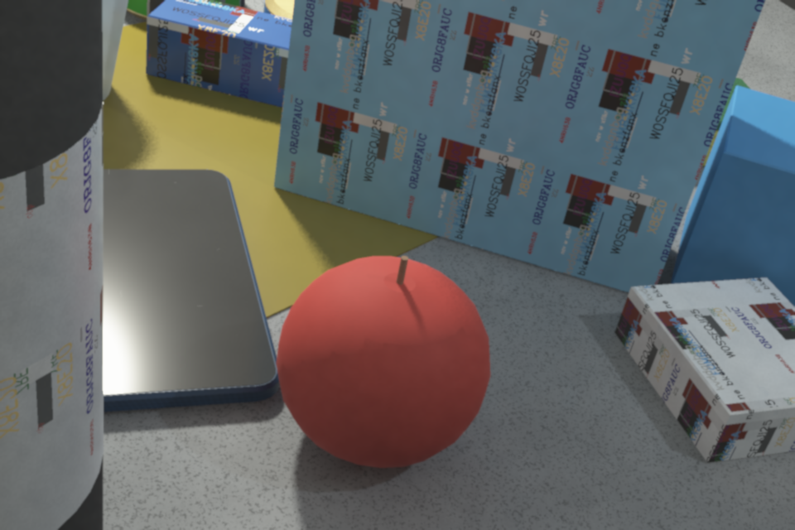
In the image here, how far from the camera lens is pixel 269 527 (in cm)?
34.6

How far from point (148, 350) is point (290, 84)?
6.04 inches

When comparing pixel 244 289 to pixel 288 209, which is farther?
pixel 288 209

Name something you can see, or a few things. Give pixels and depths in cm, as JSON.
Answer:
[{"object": "phone", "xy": [180, 295], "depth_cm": 42.3}]

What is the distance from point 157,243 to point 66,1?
0.826 ft

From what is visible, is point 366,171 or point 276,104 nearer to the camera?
point 366,171

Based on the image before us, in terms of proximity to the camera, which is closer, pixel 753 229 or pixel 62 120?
pixel 62 120

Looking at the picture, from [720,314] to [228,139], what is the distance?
26.4 centimetres

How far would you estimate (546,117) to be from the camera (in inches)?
17.95

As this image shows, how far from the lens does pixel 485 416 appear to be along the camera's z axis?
408 millimetres

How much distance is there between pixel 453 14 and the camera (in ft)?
1.455

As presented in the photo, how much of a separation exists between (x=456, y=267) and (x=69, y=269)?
26.8cm

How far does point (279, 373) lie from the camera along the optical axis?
36.0 cm

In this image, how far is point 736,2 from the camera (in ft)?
1.341

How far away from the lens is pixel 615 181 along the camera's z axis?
1.519 feet

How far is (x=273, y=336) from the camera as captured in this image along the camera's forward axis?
42.6cm

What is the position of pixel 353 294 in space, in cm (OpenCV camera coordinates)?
(-1.5, 1.0, 34.5)

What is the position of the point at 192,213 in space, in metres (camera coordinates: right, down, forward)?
(-0.093, -0.023, 0.472)
